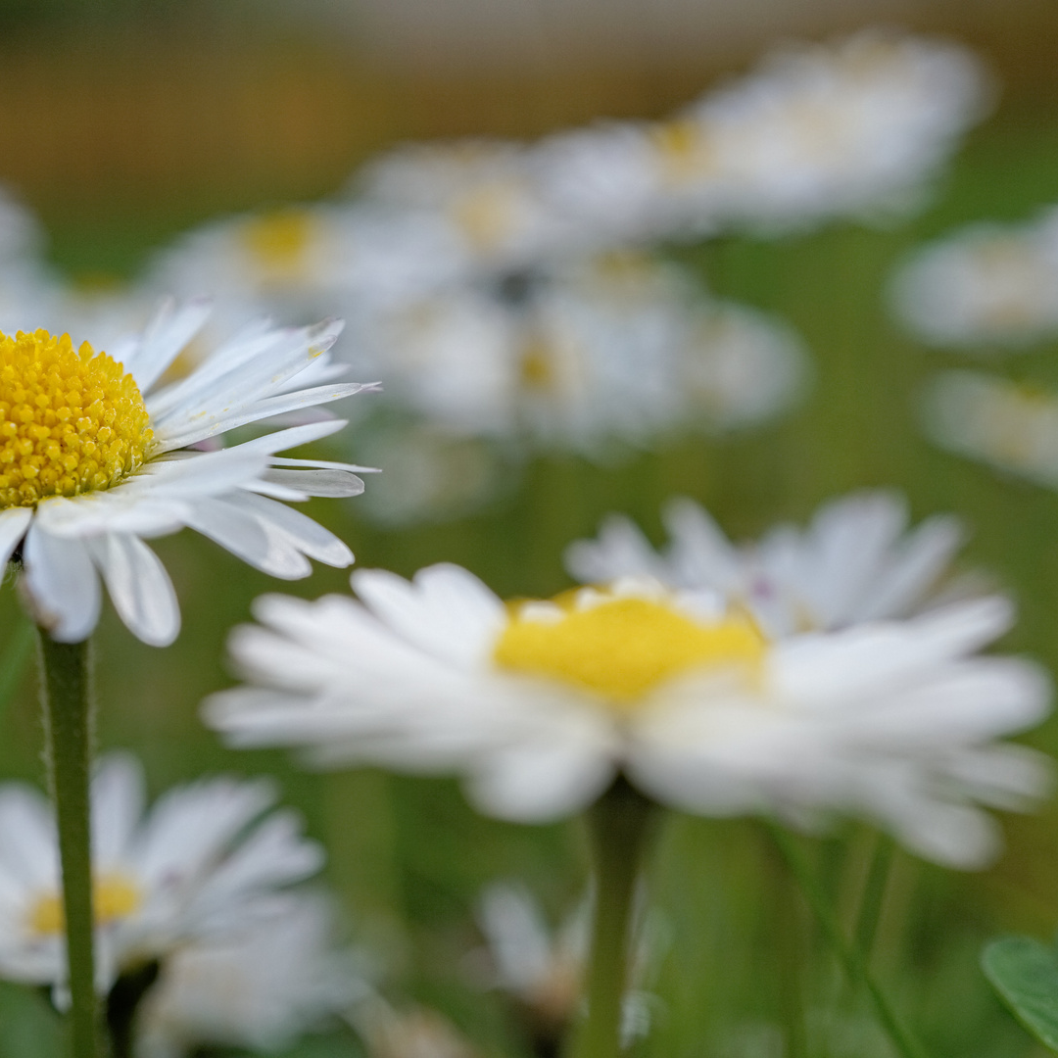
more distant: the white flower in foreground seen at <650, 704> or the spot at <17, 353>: The spot at <17, 353>
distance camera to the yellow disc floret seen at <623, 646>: 65 millimeters
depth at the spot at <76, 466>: 80 millimeters
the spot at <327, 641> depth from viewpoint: 64 millimeters
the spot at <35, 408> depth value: 80 millimeters
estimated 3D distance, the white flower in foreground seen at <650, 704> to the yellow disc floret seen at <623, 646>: 3 millimeters
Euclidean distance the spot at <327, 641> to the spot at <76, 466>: 19 millimeters
